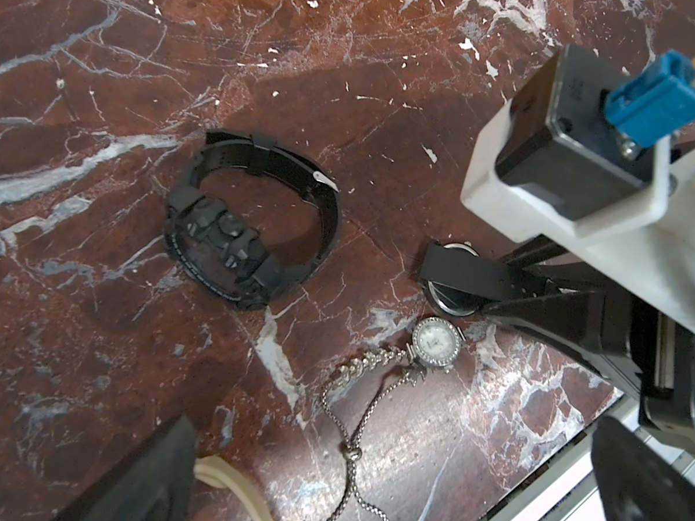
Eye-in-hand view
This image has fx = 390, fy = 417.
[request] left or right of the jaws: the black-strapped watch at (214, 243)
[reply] Looks like left.
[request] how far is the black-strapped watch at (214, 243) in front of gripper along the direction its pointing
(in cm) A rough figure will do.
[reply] Still 6 cm.
